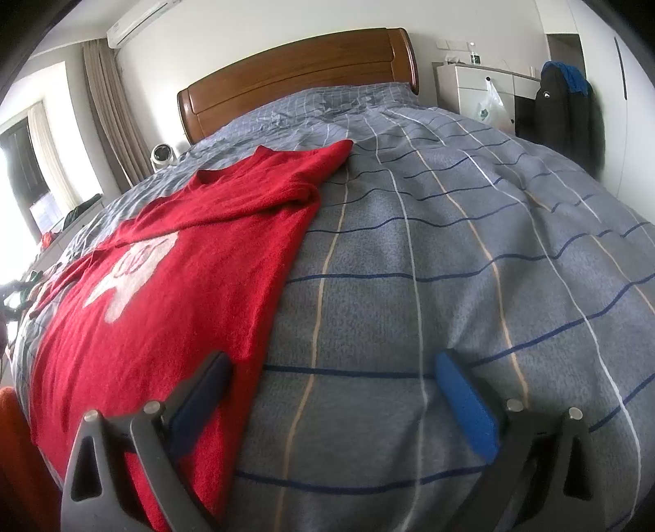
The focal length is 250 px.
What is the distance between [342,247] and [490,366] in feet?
0.339

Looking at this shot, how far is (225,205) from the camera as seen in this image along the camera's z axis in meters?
0.228

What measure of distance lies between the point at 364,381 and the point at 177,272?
0.148 metres

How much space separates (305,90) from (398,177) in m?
1.424

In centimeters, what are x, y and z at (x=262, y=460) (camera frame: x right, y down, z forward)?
(-2.3, 6.1, 6.8)

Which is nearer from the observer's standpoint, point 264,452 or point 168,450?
point 168,450

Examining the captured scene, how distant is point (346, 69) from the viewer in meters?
1.204

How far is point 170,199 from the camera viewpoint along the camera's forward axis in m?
0.375

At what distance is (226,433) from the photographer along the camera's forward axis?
0.075 metres

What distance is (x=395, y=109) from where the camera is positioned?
603 millimetres

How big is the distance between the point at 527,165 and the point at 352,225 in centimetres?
21.2

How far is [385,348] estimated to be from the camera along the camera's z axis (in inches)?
3.60

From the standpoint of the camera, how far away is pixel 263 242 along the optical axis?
0.163m

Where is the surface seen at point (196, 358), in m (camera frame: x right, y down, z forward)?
(-0.062, 0.036, 0.102)

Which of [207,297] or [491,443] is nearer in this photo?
[491,443]

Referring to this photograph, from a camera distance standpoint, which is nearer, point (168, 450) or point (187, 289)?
point (168, 450)

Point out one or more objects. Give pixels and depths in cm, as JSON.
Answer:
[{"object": "bed", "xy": [471, 229], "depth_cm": 14.1}, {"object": "red sweater", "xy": [172, 295], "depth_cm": 13.8}]

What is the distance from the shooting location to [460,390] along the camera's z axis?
0.220ft
